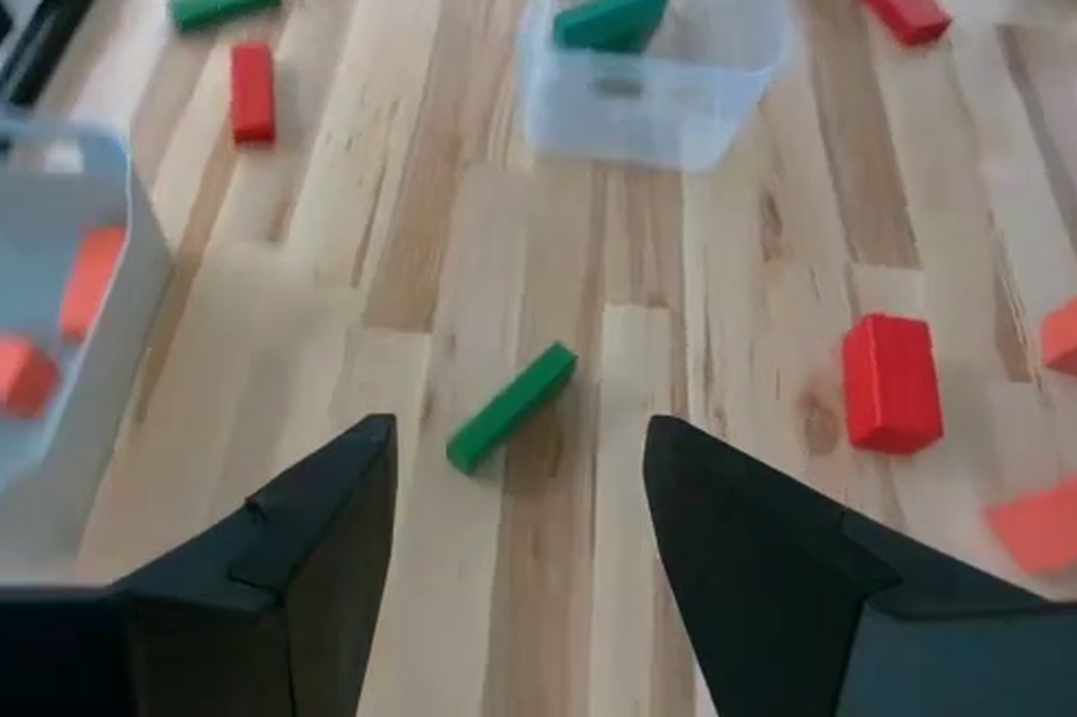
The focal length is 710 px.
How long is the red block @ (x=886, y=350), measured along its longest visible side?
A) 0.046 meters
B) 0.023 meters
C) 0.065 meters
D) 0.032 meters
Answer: C) 0.065 meters
